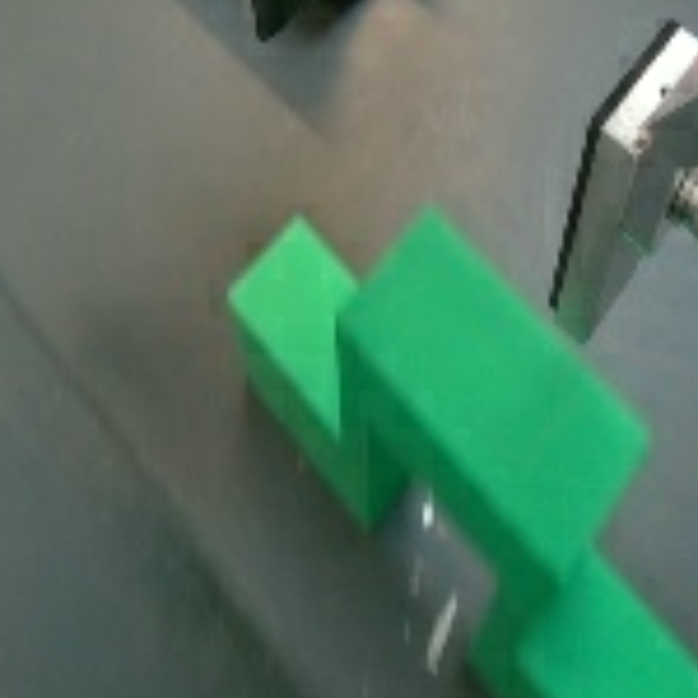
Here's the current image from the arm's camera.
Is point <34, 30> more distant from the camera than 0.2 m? yes
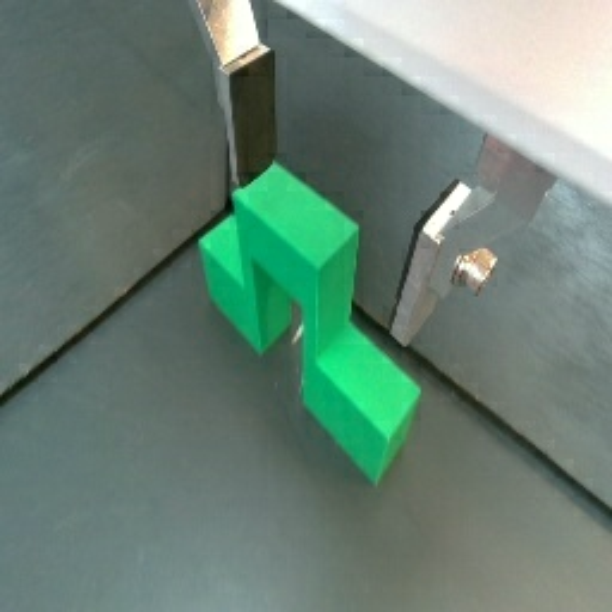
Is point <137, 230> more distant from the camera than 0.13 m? yes
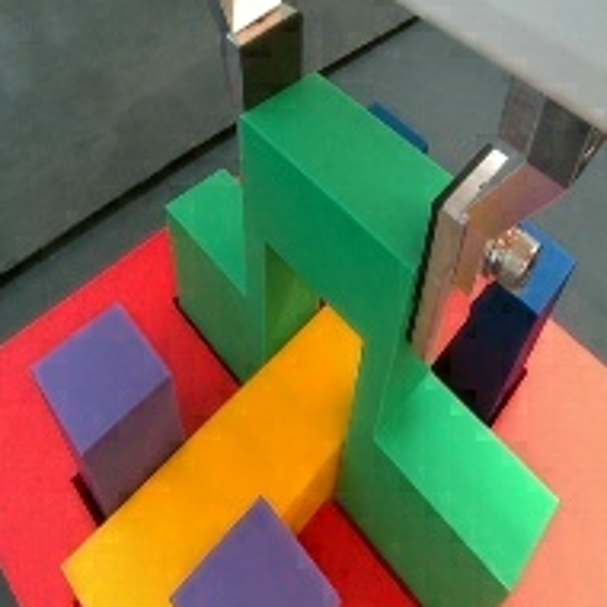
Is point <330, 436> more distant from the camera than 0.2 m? no
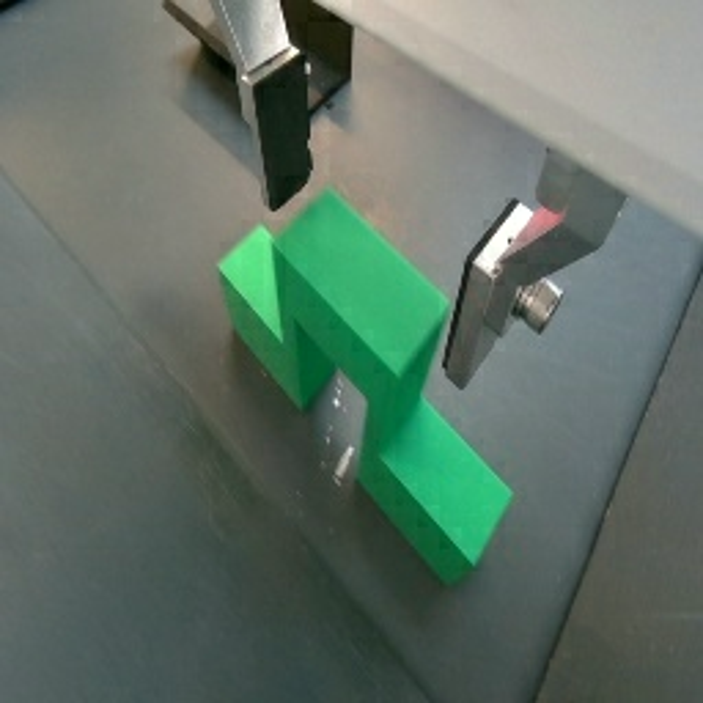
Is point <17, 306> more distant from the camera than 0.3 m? no
